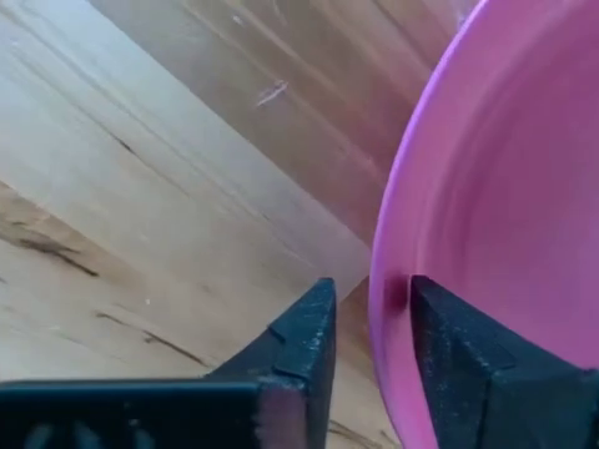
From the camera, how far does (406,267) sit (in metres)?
0.10

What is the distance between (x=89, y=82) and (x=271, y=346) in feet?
0.24

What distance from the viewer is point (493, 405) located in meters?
0.06

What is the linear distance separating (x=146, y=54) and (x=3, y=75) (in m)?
0.03

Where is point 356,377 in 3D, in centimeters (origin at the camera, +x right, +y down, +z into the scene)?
(1.9, 5.0, 13.0)

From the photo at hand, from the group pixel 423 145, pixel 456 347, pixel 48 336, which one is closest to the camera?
pixel 456 347

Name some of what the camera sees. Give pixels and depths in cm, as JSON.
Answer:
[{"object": "magenta plate", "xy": [554, 187], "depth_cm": 10.5}]

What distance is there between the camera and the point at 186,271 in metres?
0.11

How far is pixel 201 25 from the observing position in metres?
0.10

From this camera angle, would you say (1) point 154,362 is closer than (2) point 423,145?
No

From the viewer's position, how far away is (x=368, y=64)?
0.332 ft

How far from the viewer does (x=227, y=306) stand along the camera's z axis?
0.384ft

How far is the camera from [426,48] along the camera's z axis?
10.1 cm

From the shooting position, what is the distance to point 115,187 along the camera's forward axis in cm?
10.4

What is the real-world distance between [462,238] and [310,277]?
4.4 cm

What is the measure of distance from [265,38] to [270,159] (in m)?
0.03

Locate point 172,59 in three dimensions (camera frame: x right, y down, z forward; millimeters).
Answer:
(-29, -38, 97)

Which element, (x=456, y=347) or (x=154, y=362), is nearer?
(x=456, y=347)
